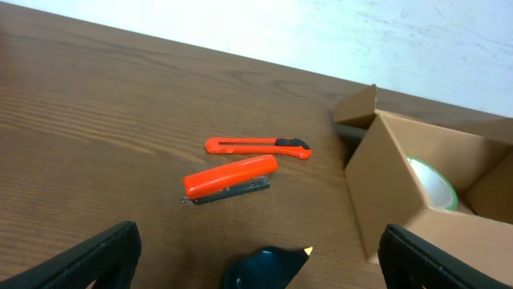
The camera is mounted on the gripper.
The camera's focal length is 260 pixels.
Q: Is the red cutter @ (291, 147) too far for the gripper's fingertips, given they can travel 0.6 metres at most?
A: No.
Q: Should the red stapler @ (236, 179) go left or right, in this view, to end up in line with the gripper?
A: Right.
